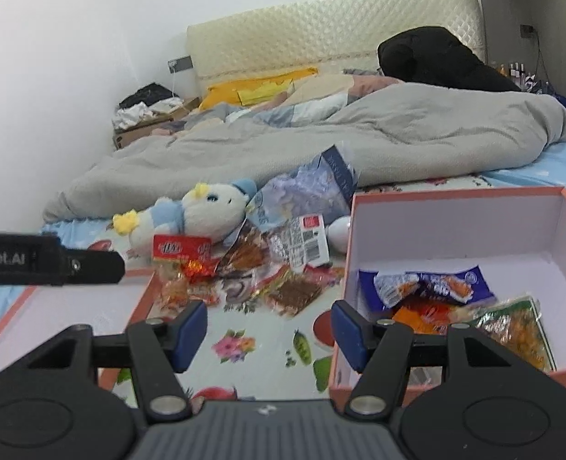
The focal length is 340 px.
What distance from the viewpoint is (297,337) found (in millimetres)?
413

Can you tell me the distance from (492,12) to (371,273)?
2038 millimetres

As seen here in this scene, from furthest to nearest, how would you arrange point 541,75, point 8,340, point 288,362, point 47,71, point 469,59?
point 541,75, point 47,71, point 469,59, point 8,340, point 288,362

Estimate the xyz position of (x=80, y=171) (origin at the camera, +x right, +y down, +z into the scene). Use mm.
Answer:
(-1042, -297, 1515)

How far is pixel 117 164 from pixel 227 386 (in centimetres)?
73.2

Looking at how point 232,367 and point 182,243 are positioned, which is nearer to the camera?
point 232,367

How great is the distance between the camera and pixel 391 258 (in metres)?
0.497

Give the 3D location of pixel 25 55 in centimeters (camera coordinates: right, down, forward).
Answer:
(-117.4, -79.9, 107.2)

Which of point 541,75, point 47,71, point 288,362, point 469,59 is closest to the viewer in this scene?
point 288,362

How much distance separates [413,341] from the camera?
0.277ft

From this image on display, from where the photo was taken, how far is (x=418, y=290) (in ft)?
1.248

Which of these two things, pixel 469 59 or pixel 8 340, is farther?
pixel 469 59

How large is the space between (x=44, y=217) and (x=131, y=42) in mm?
1640

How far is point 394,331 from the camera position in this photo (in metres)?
0.088

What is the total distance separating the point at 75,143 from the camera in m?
1.476

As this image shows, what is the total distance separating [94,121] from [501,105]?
74.10 inches

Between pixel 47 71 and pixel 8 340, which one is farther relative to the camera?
pixel 47 71

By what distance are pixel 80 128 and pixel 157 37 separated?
0.868m

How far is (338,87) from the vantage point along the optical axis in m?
1.100

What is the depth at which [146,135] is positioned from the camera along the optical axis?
1766 millimetres

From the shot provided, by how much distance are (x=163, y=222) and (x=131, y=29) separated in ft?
6.668

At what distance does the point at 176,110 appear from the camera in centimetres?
180.6

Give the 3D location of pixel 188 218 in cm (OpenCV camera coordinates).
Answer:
(-16.3, -2.0, 57.7)
